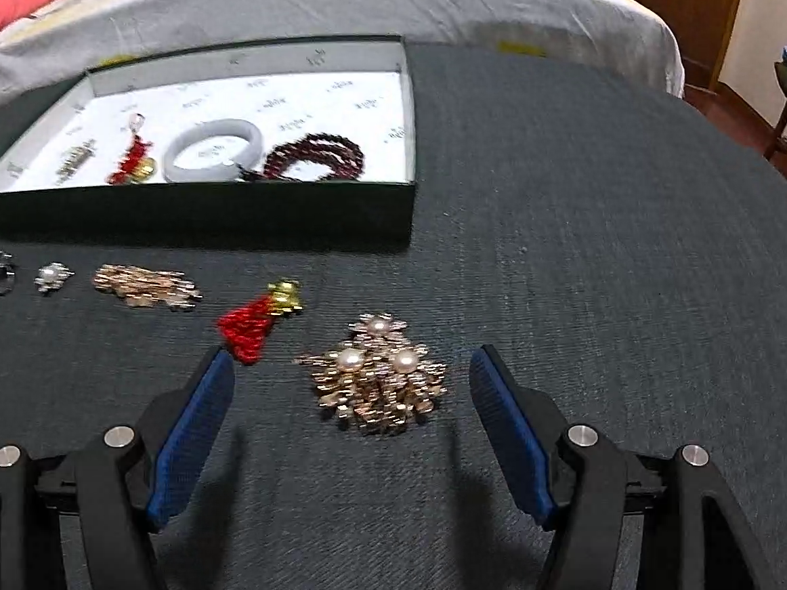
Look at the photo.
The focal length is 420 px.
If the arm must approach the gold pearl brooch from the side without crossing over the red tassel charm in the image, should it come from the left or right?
Right.
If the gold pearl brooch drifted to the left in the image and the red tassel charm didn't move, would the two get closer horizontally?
Yes.
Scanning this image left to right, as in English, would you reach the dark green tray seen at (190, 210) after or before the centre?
Before.
